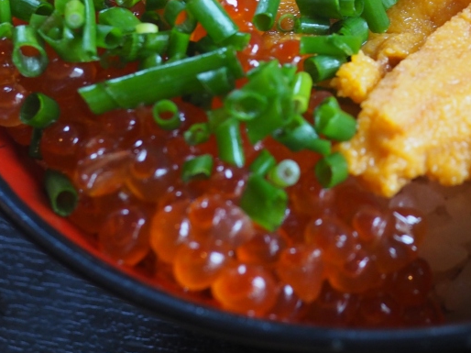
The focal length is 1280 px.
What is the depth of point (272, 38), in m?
0.205
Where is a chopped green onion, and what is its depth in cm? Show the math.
Position in the image: (151, 82)
Edges: (86, 103), (226, 59)
Span in the image = sqrt((226 - 86)^2 + (103 - 59)^2) = 147 px
Real span ≈ 2.2 cm
Distance from the camera = focal length * real span / span in the image = 1280 * 2.2 / 147 = 19.2 cm
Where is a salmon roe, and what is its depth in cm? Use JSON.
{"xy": [200, 214], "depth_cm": 18.3}
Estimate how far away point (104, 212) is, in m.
0.192
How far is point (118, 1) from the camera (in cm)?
20.6
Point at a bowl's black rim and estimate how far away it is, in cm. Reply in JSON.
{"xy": [421, 334], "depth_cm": 16.7}
